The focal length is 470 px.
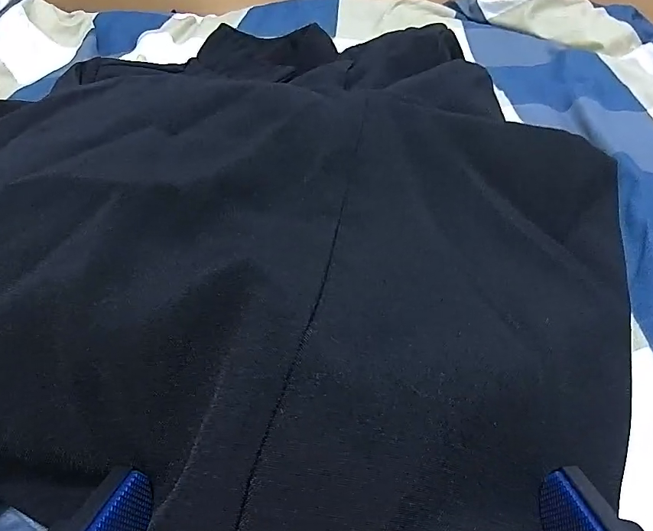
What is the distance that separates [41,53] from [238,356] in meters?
0.817

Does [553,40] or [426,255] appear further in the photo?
[553,40]

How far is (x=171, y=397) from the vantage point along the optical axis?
4.17 inches

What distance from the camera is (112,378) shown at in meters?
0.105

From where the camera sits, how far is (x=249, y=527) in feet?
0.281

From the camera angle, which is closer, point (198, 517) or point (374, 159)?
point (198, 517)

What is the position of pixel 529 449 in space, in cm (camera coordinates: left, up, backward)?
(-5.0, -4.4, -10.0)

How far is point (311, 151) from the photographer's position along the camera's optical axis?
172 millimetres

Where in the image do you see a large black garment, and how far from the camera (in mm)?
(263, 296), 121 mm

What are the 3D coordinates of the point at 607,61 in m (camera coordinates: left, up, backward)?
(-0.333, 0.262, -0.459)

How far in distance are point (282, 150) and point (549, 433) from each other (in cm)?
12.8

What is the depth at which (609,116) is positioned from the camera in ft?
1.160

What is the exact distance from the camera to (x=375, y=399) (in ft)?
0.341

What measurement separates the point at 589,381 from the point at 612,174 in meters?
0.114

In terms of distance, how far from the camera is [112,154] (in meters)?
0.152

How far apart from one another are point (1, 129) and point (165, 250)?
125 mm

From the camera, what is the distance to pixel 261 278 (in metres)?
0.125

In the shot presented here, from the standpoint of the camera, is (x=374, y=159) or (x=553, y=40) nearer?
(x=374, y=159)
